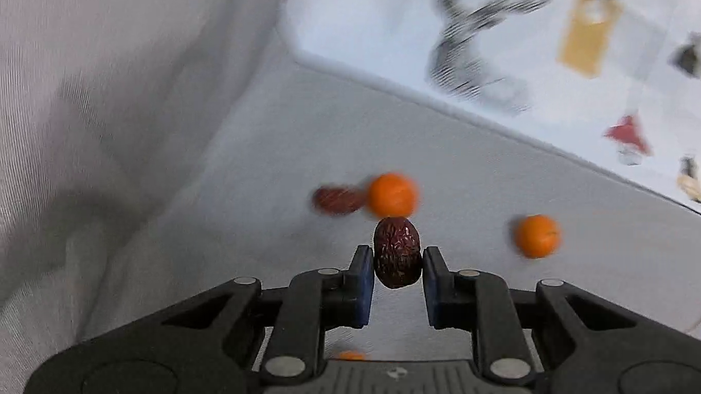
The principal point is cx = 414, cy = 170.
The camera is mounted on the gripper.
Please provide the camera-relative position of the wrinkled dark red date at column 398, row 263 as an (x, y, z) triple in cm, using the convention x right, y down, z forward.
(-0.1, 3.8, 13.9)
